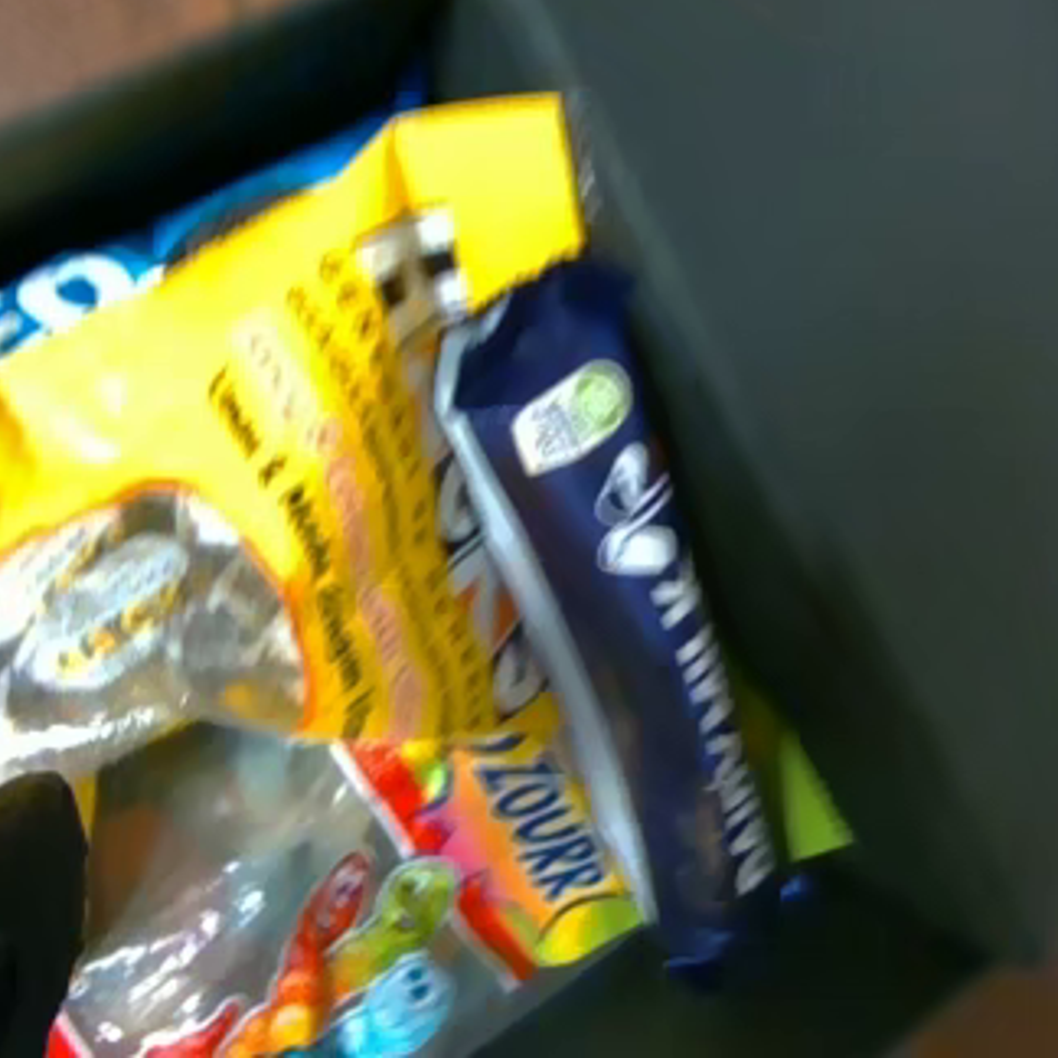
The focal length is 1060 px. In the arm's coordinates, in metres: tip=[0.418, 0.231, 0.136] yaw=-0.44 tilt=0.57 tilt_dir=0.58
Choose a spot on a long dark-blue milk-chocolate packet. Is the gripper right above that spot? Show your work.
Long dark-blue milk-chocolate packet: at (560, 452)
Going straight down, the gripper lands at: (429, 708)
Error right in the image ~ 0.017 m
Error up in the image ~ 0.040 m
Image right, in the arm's axes = (cos(yaw), sin(yaw)) = (cos(-0.44), sin(-0.44)) = (0.905, -0.426)
Image up, in the arm's axes = (-sin(yaw), cos(yaw)) = (0.426, 0.905)
Move = error right * image right + error up * image up = 0.017 * (0.905, -0.426) + 0.040 * (0.426, 0.905) = (0.032, 0.029) m
Target = tip + move = (0.418, 0.231) + (0.032, 0.029) = (0.450, 0.260) m
Length of the move = sqrt(0.032**2 + 0.029**2) = 0.043 m
Lined up (within 0.02 m)? 0.043 >= 0.02, so no
